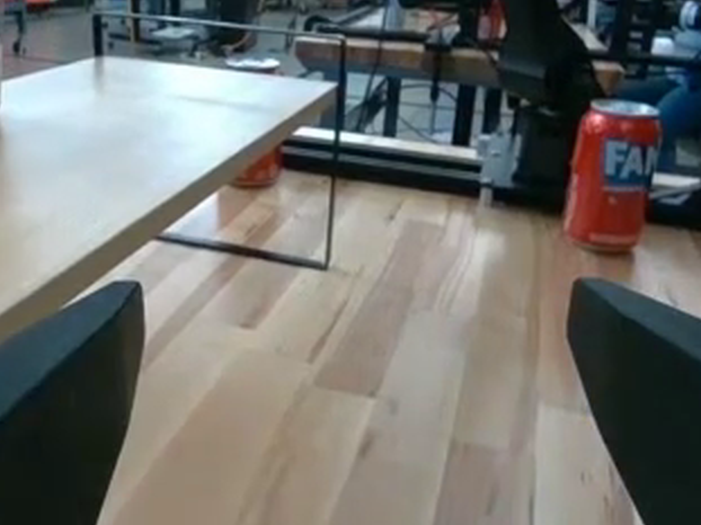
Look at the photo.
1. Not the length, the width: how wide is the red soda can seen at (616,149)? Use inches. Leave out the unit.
2.5
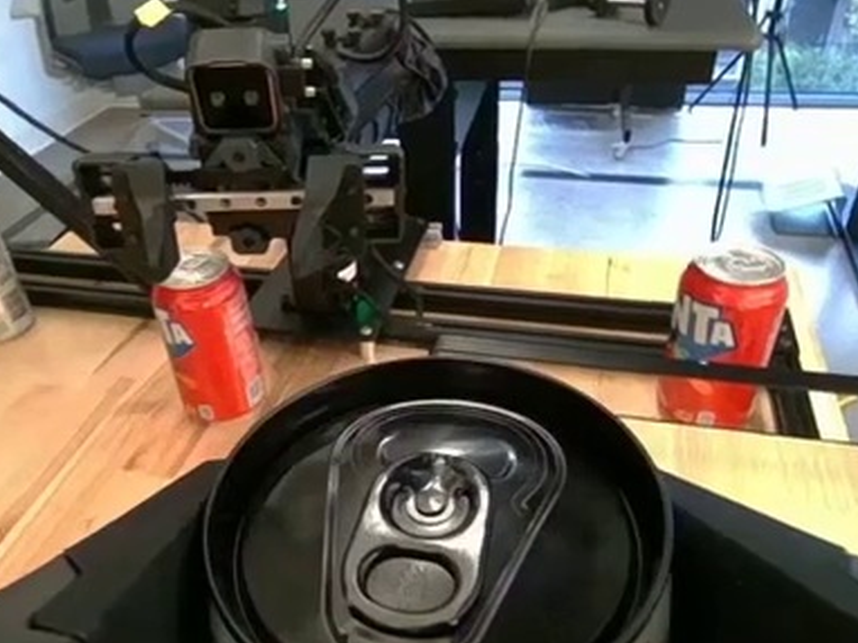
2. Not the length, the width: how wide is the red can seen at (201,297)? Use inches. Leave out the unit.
2.5
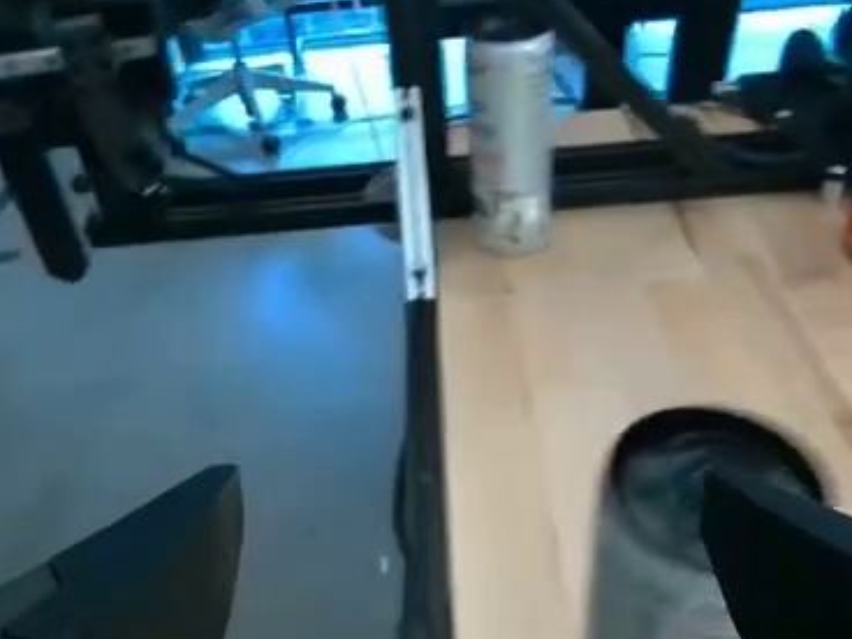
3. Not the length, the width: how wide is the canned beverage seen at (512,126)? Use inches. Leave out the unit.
2.1
